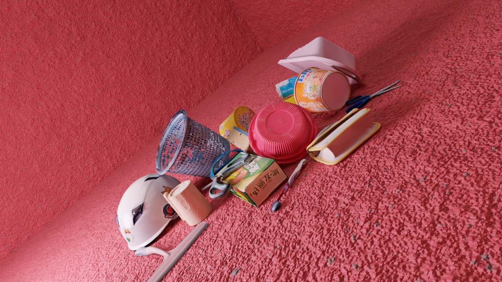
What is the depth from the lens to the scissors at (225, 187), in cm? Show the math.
Edges: (242, 151), (209, 196)
Actual size across the view: about 14.8 cm
Apparent size = sqrt((242 - 209)^2 + (196 - 151)^2) = 56 px
Focal length: about 360 px
Distance from the camera = focal length * actual size / apparent size = 360 * 14.8 / 56 = 95.1 cm
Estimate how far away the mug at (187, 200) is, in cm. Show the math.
Edges: (176, 186), (202, 220)
Actual size across the view: about 12.5 cm
Apparent size = sqrt((202 - 176)^2 + (220 - 186)^2) = 43 px
Distance from the camera = focal length * actual size / apparent size = 360 * 12.5 / 43 = 104.7 cm
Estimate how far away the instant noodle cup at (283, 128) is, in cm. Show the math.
Edges: (247, 132), (317, 132)
Actual size across the view: about 18.9 cm
Apparent size = 317 - 247 = 70 px
Distance from the camera = focal length * actual size / apparent size = 360 * 18.9 / 70 = 97.2 cm
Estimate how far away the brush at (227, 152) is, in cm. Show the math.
Edges: (210, 177), (242, 150)
Actual size across the view: about 13.8 cm
Apparent size = sqrt((242 - 210)^2 + (177 - 150)^2) = 42 px
Distance from the camera = focal length * actual size / apparent size = 360 * 13.8 / 42 = 118.3 cm
